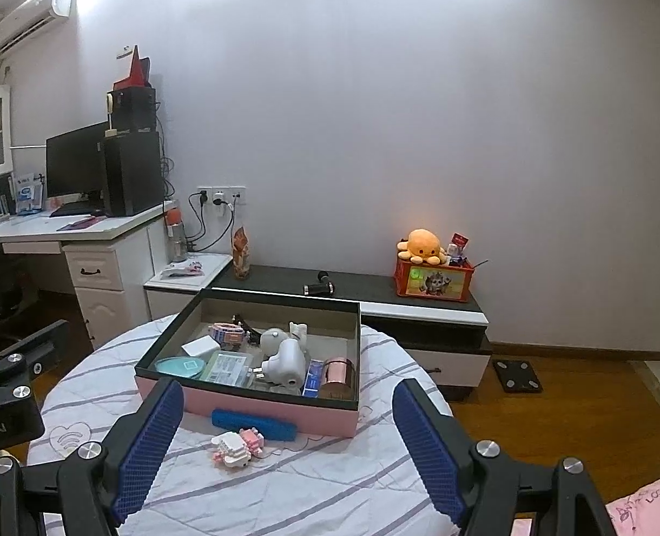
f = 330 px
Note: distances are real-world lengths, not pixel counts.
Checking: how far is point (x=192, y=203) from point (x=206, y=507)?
150.1 centimeters
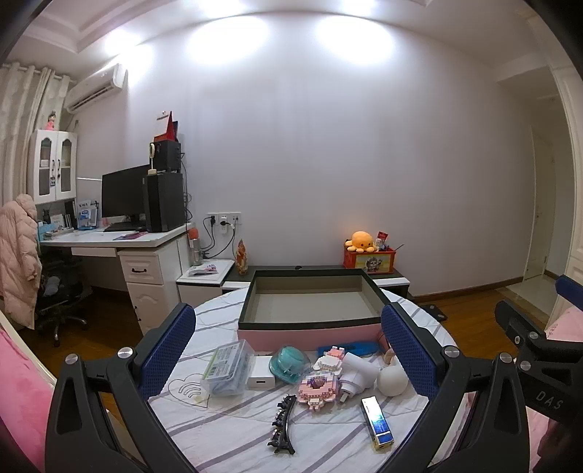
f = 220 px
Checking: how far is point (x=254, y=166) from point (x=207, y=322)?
124.1 centimeters
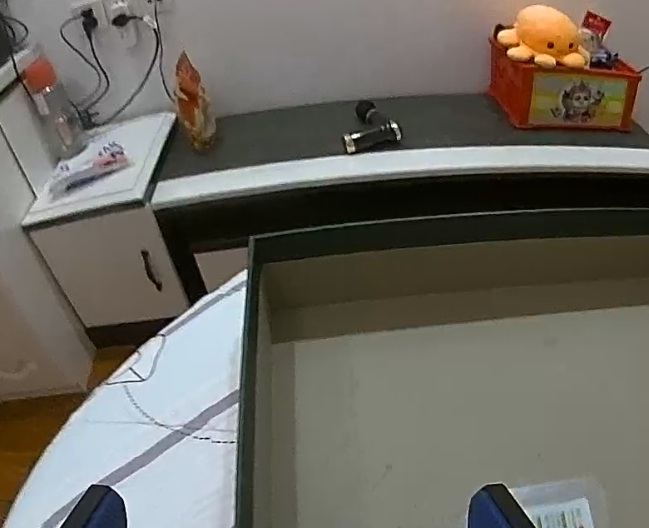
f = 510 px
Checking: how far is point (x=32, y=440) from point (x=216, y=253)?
65.1 centimeters
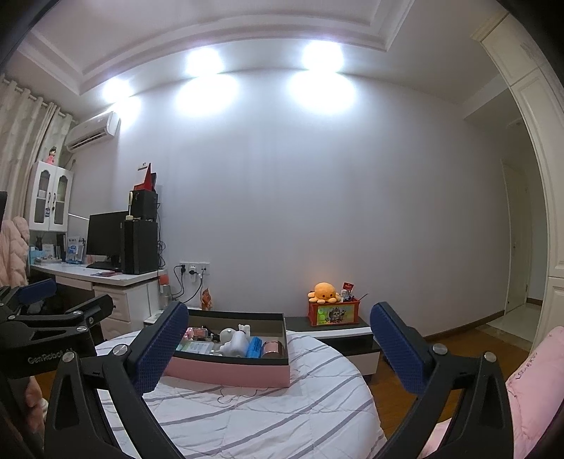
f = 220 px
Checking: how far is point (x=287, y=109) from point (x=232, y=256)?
126.2 centimeters
